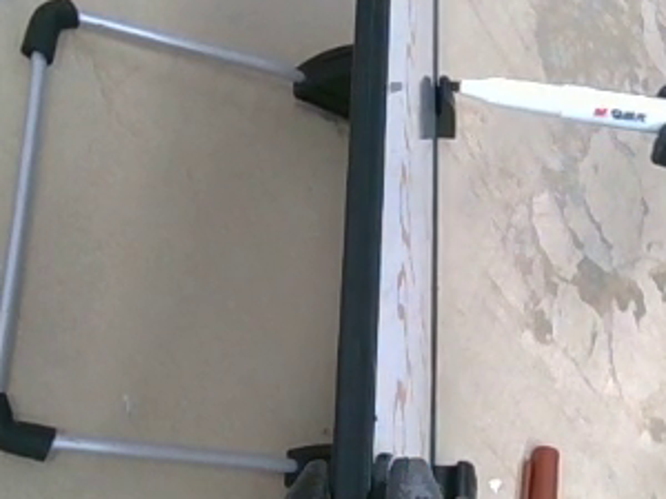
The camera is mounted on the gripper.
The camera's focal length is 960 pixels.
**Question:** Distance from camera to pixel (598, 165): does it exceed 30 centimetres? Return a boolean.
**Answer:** True

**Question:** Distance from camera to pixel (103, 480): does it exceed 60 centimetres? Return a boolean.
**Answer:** False

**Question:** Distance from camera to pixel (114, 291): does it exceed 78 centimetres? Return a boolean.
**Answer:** False

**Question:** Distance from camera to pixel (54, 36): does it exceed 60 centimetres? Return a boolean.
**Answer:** False

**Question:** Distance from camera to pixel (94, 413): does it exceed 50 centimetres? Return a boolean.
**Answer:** False

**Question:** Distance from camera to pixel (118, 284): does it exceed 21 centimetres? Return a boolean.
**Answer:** True

